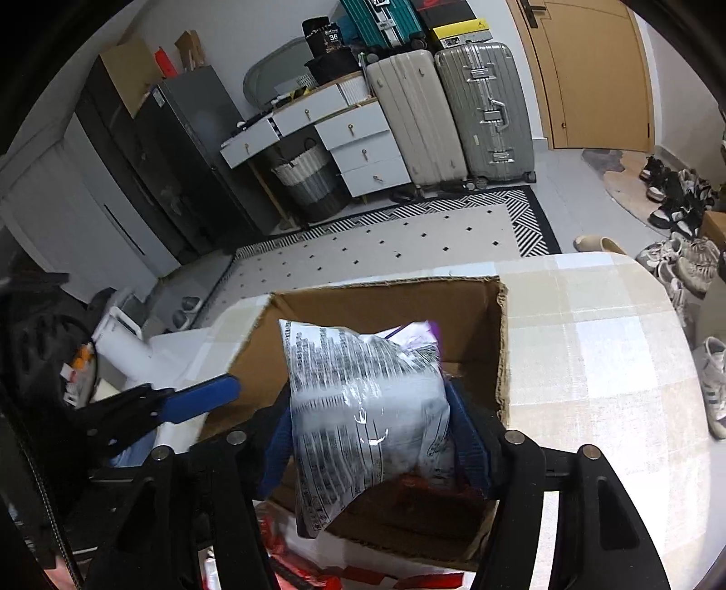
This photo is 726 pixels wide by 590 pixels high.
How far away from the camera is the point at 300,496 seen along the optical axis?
0.084 meters

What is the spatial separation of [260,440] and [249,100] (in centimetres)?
222.0

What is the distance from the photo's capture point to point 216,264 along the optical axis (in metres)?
2.037

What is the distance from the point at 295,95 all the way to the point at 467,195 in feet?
3.593

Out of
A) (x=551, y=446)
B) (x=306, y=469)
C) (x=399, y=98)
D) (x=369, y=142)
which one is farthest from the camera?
(x=369, y=142)

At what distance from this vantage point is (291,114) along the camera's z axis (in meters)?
1.140

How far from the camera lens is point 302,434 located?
9.0cm

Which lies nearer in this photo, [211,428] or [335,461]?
[335,461]

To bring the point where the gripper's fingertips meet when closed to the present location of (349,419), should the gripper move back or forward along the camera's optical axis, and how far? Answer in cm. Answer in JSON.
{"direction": "back", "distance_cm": 3.6}

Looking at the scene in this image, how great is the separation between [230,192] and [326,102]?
3.025 feet

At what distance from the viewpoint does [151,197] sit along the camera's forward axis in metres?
1.725

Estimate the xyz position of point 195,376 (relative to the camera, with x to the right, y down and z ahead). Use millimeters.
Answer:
(-317, 108, 407)

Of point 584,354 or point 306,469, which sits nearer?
point 306,469

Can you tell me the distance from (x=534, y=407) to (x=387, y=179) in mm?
1468

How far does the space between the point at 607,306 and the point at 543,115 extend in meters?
1.845

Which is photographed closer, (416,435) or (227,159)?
(416,435)

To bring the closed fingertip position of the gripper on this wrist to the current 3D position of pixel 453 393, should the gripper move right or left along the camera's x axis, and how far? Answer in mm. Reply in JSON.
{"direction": "right", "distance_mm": 29}

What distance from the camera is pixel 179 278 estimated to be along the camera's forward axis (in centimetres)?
233.7

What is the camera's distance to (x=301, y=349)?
108mm

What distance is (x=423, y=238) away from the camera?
1.204m

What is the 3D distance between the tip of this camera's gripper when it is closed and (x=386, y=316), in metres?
0.091

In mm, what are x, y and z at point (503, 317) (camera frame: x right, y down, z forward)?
(71, 2, 145)

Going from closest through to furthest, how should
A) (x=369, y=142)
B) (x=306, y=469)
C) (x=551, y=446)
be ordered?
(x=306, y=469) → (x=551, y=446) → (x=369, y=142)

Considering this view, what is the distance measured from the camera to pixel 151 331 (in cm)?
132.4

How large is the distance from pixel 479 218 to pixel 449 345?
112.2 centimetres

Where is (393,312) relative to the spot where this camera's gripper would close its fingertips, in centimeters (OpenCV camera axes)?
(1.1, -3.8, 7.9)

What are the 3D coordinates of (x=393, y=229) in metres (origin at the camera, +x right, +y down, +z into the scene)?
(0.084, -0.423, 1.341)
